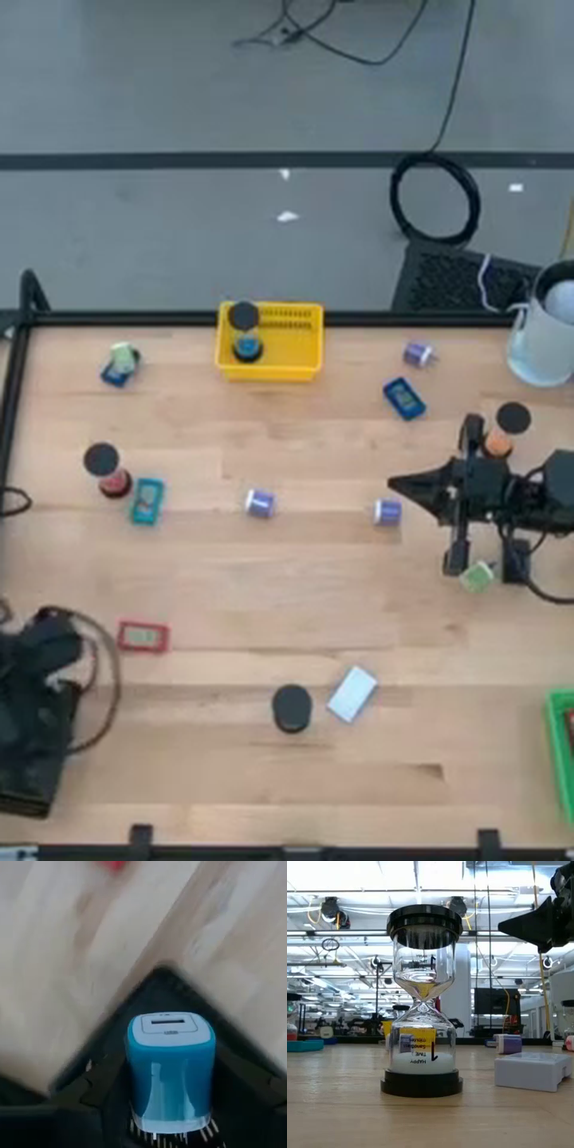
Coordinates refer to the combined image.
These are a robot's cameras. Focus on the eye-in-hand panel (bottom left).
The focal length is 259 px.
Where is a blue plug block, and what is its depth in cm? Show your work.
Location: (170, 1069)
Edges: (131, 1077), (211, 1077)
Apparent size = 211 - 131 = 80 px
Actual size ~ 2.6 cm
Depth = focal length * actual size / apparent size = 259 * 2.6 / 80 = 8.4 cm
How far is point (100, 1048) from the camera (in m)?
0.21
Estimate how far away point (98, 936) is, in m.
0.19
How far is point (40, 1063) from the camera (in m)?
0.22
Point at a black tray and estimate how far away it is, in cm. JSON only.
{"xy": [159, 988], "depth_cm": 19.7}
